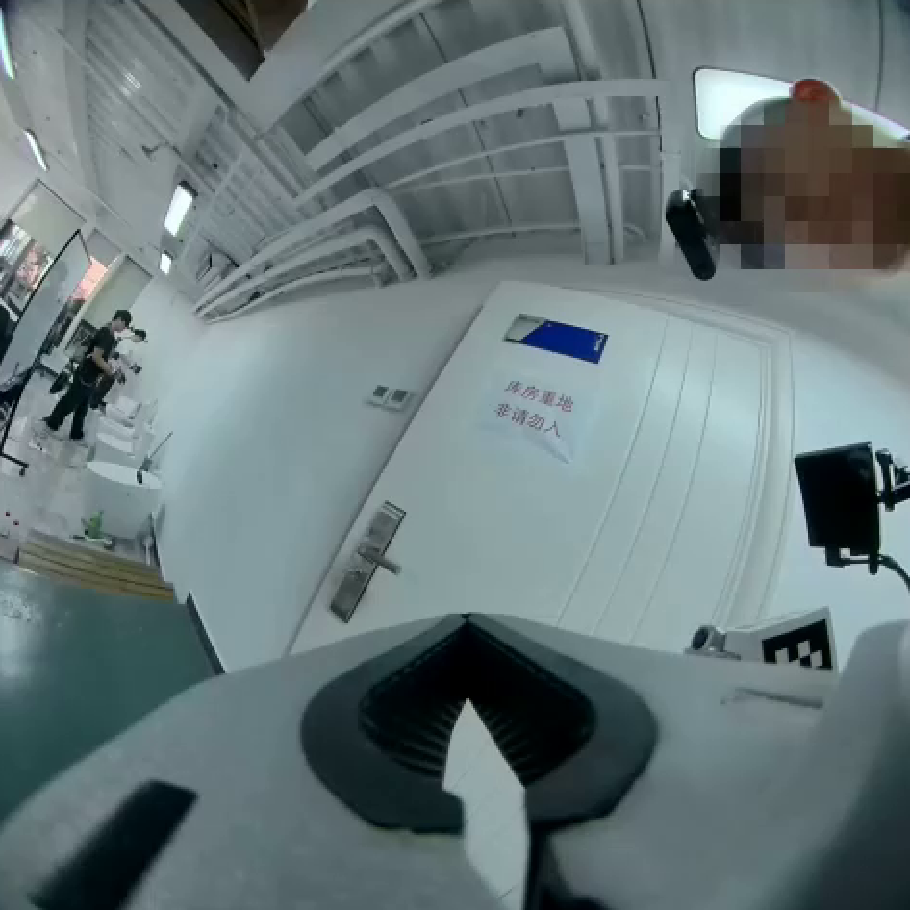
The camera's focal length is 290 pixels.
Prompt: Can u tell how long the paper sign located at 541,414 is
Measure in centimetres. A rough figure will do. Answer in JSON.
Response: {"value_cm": 28}

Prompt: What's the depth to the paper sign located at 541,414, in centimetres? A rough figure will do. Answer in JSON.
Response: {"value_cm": 73}

